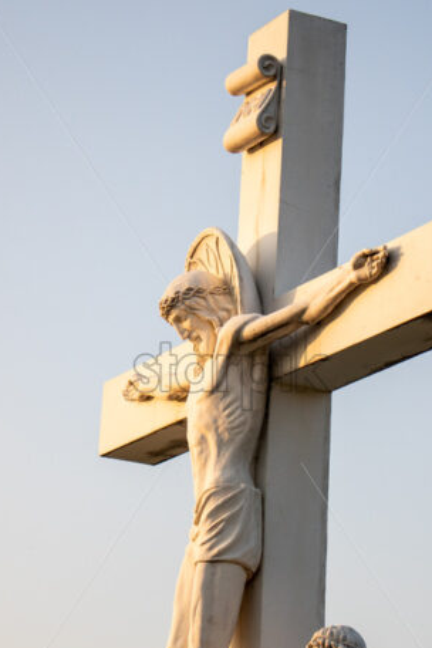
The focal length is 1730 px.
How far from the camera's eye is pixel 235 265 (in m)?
6.73

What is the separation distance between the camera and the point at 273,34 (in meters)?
7.23

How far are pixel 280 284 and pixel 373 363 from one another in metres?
0.68

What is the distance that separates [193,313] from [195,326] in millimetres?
51

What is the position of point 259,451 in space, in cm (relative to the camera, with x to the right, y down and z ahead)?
(16, 48, 652)

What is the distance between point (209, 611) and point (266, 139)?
6.56 feet

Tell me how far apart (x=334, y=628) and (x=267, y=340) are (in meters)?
1.19

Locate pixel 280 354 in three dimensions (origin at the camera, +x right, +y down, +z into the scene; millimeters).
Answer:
(245, 116, 6548)

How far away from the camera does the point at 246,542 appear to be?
625 cm

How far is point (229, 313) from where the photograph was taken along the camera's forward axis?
6754 mm

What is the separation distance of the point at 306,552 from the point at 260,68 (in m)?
2.04

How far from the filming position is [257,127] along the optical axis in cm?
700

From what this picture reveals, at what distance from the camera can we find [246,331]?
6458 millimetres

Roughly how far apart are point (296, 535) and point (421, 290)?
1.13m

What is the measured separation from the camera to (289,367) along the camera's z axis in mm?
6453

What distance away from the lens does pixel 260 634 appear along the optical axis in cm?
618

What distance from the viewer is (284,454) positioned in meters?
6.47

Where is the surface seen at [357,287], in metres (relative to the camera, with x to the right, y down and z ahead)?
(0.50, -0.13, 6.11)
